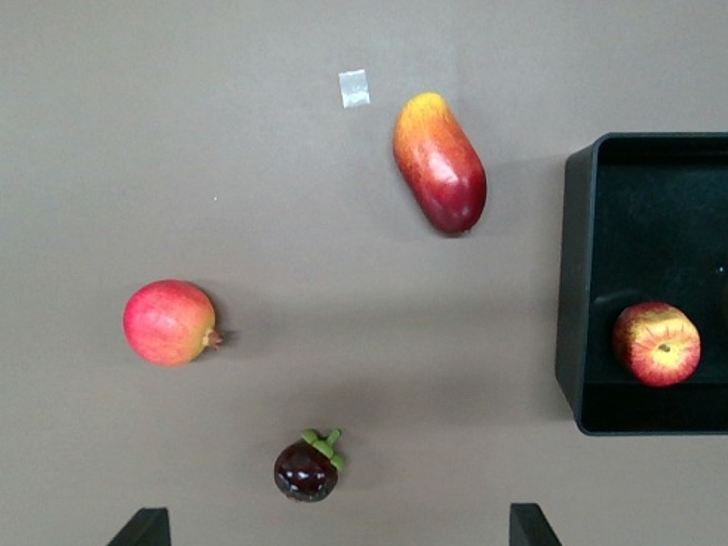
The pink-red fruit at (169,318): how do the jaws need to move on all three axes to get there? -> left by 0.169 m, up by 0.020 m, forward by 0.326 m
where's the small apple at (657,340) from the tool tip, lateral vertical and depth -> right by 0.247 m, up by 0.001 m, forward by 0.327 m
